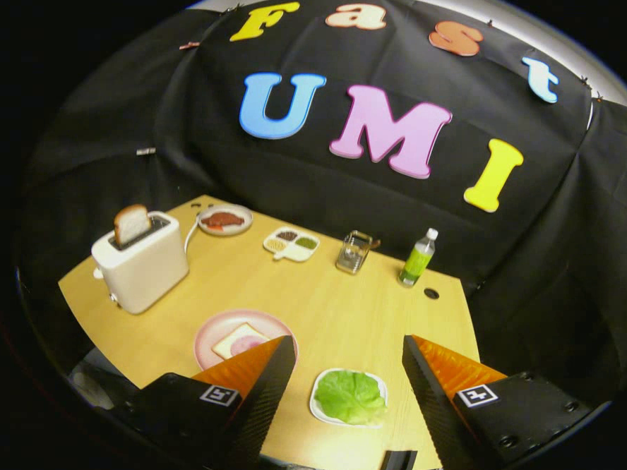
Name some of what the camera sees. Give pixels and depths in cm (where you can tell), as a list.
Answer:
- small white tray [315,408]: 27.7 cm
- crinkled leafy greens [351,395]: 30.1 cm
- round pink plate [211,332]: 37.7 cm
- boxy white toaster [140,265]

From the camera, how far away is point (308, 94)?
658mm

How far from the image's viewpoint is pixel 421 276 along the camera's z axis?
0.684 meters

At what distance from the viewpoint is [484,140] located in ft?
1.807

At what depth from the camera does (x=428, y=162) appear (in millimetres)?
658

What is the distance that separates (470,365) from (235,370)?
0.119 m

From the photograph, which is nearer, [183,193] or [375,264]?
[375,264]

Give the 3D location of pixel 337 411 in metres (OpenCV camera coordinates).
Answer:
(0.021, 0.328, 0.270)

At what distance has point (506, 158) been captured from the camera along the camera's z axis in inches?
21.49

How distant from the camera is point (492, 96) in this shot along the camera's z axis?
0.455 m

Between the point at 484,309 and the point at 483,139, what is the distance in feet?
2.734

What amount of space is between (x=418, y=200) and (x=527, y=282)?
595 millimetres

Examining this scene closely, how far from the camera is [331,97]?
0.646 metres

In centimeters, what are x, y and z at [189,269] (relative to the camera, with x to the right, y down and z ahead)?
(-34.0, 9.8, 55.9)

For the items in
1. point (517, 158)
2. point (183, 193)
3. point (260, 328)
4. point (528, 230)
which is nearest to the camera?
point (260, 328)

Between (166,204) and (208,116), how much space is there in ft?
1.886

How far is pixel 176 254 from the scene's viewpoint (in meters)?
0.464

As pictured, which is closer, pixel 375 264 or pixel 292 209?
pixel 375 264
